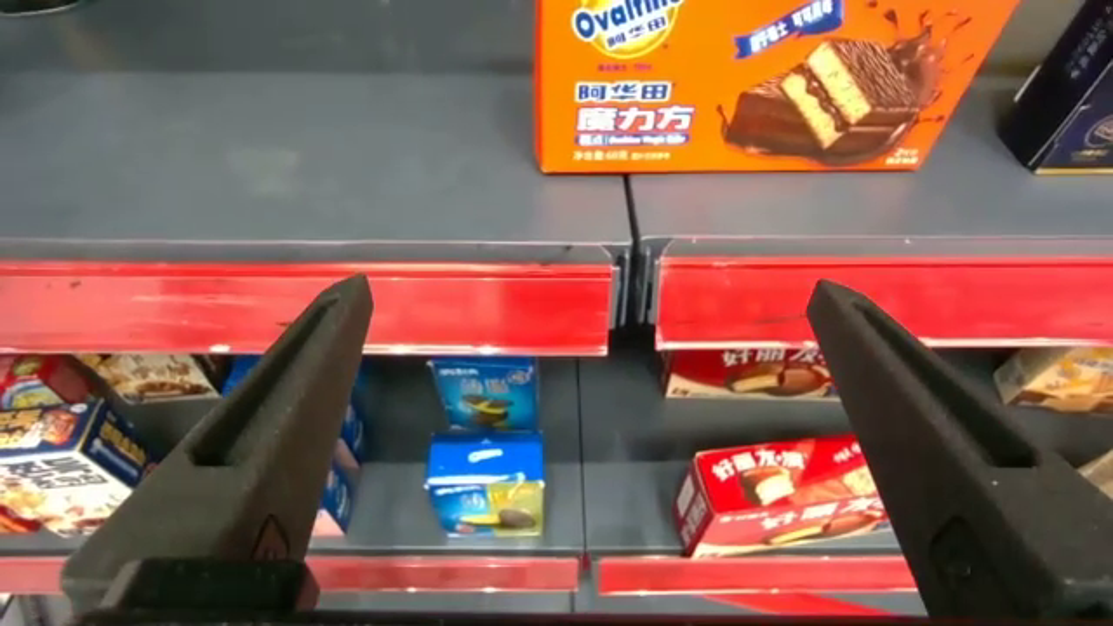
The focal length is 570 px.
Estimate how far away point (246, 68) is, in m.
0.327
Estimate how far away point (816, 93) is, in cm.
23.0
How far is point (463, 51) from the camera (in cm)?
34.0
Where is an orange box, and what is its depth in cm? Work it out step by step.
Pixel: (766, 79)
Edges: (534, 86), (967, 86)
Size in pixels = 967 - 534 = 433 px
True size ~ 17.3 cm
Depth = focal length * true size / size in pixels = 570 * 17.3 / 433 = 22.8 cm
